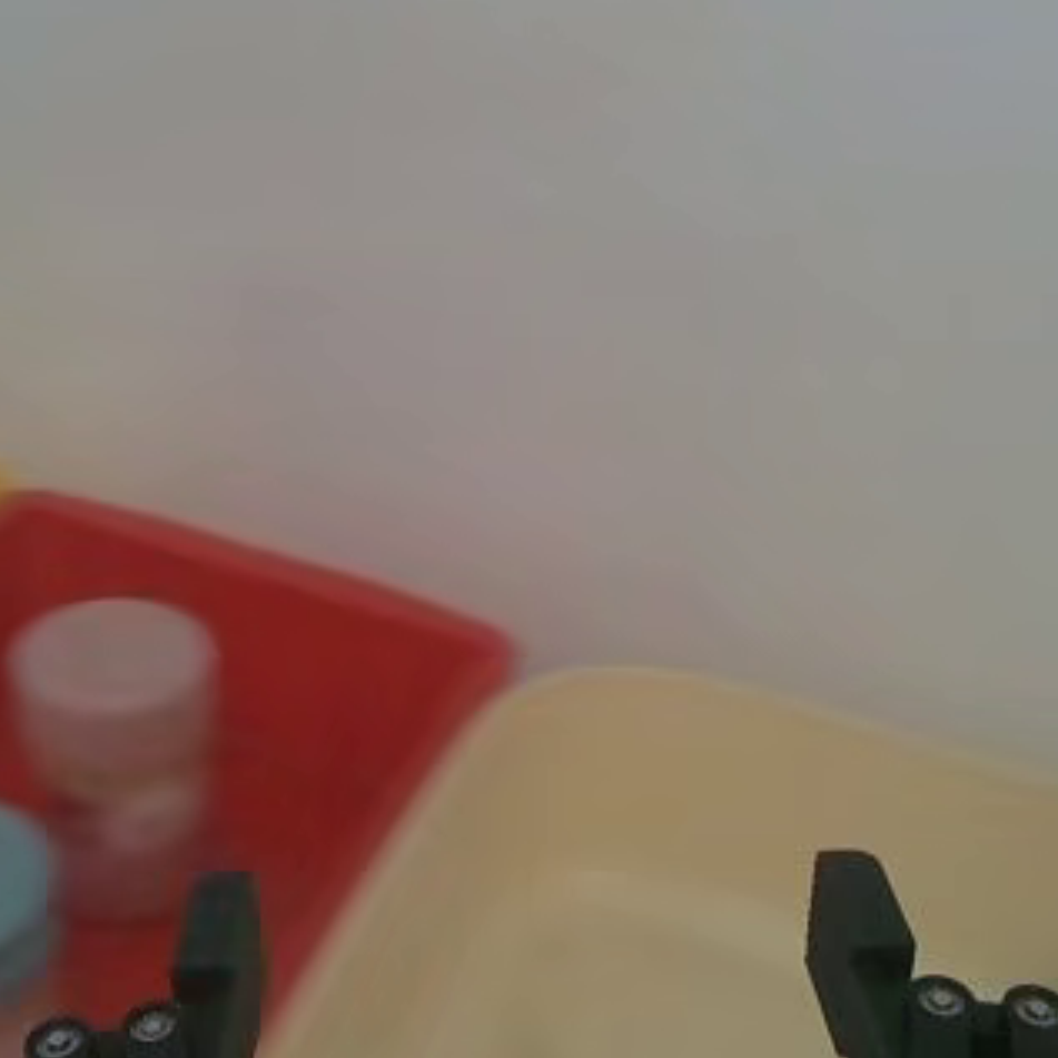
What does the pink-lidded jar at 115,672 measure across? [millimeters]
47
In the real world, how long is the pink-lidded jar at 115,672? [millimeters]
90
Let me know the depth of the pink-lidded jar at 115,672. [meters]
0.341
